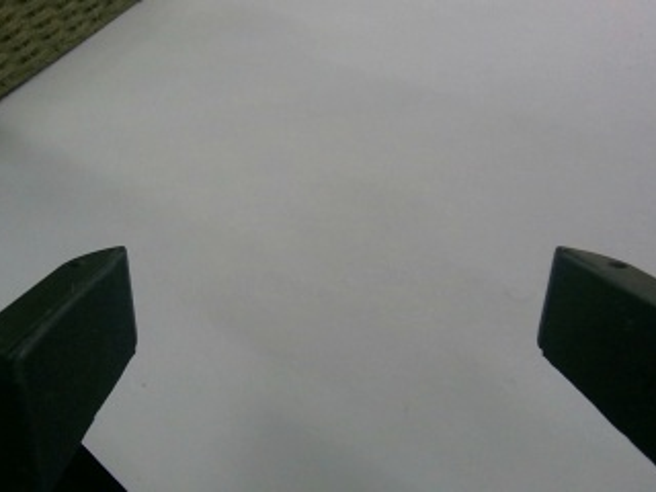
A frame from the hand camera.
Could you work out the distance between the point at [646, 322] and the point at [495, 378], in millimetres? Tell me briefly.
Measured in 3D, the distance from the point at [646, 322] to the point at [495, 378] is 142 millimetres.

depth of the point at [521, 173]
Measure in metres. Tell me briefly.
The camera sees the point at [521, 173] at a depth of 0.27 metres.

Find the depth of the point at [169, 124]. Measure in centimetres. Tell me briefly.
The point at [169, 124] has a depth from the camera of 31 centimetres.

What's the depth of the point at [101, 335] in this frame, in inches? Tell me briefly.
The point at [101, 335] appears at a camera distance of 3 inches.

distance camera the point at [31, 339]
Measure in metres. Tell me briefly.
The point at [31, 339] lies at roughly 0.06 metres from the camera.

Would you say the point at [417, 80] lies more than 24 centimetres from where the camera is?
yes

